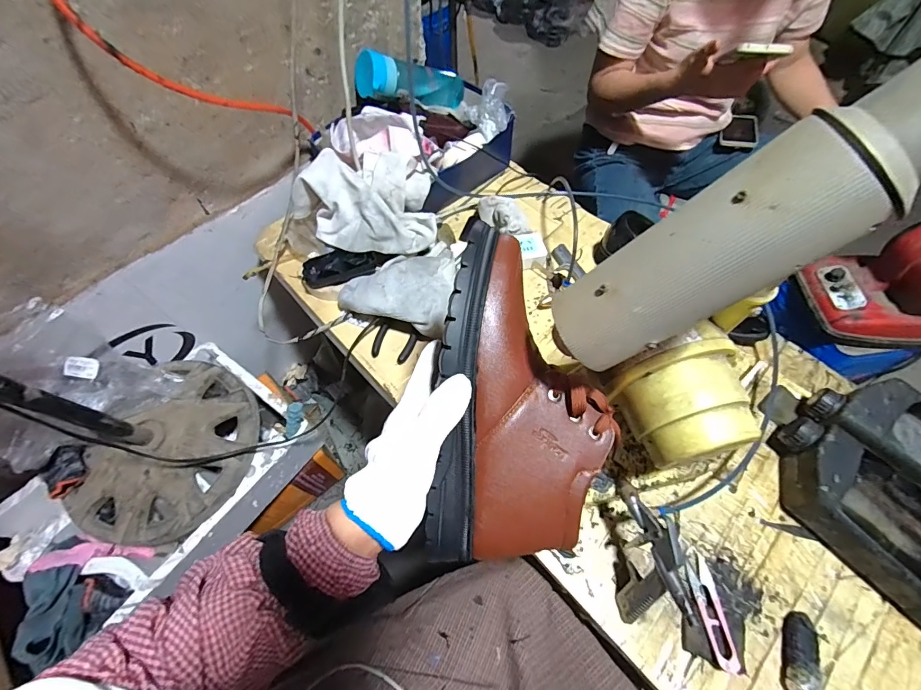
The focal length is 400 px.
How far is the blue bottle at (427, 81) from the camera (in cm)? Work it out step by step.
Opposite edges: (354, 72), (464, 86)
Actual size ≈ 20.0 cm
Apparent size = √((464 − 354)² + (86 − 72)²) = 111 px
Depth = focal length × actual size / apparent size = 400 × 20.0 / 111 = 72.1 cm
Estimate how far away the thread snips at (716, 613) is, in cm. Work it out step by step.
Opposite edges: (695, 553), (735, 675)
Actual size ≈ 13.5 cm
Apparent size = √((735 − 695)² + (675 − 553)²) = 128 px
Depth = focal length × actual size / apparent size = 400 × 13.5 / 128 = 42.2 cm
